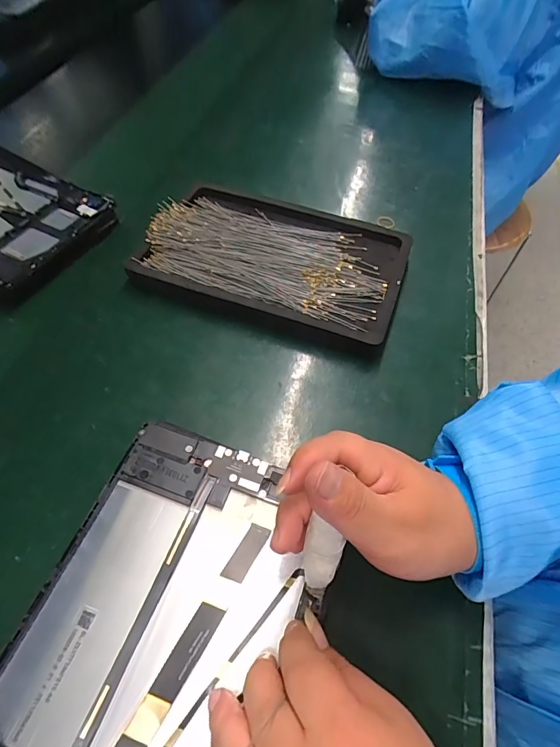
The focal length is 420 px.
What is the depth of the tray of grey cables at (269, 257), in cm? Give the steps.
Edge pixels: (149, 222), (399, 295)
Real span: about 25.9 cm
Span in pixels = sqrt((399 - 149)^2 + (295 - 222)^2) = 260 px
Depth = focal length * real span / span in pixels = 420 * 25.9 / 260 = 41.8 cm
